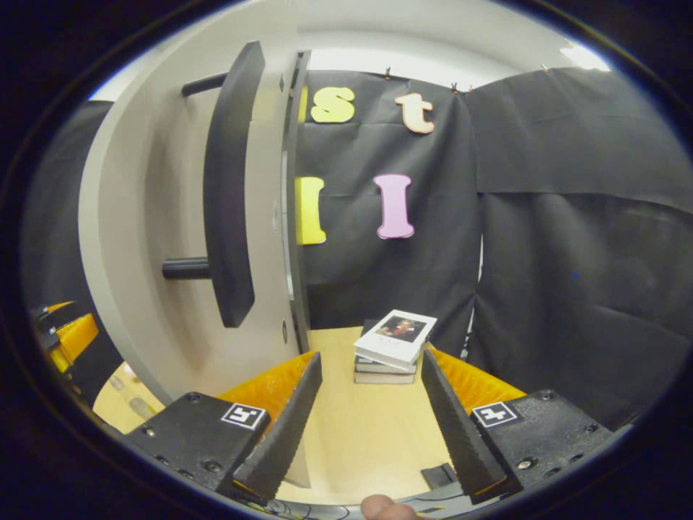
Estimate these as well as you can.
Input: How far is point x=562, y=297 away from point x=340, y=201 (mm)? Digits only.
Output: 944
Input: So which is further, point x=393, y=326 or point x=454, y=120?
Output: point x=454, y=120
Input: How far off is point x=266, y=385 from whoever took this picture (mm)? Digits only.
Output: 101
Input: How far apart are point x=485, y=202 and point x=266, y=385 in real space, point to point (mm)? Digits only.
Output: 1070
Input: What is the depth value of point x=350, y=200 (mm)? Digits only.
Output: 871
Input: Need to know if point x=562, y=297 is further from the camera than point x=485, y=202. Return a boolean.
Output: False
Input: Looking at this photo, what's the depth of point x=340, y=201 (mm)? Digits only.
Output: 868
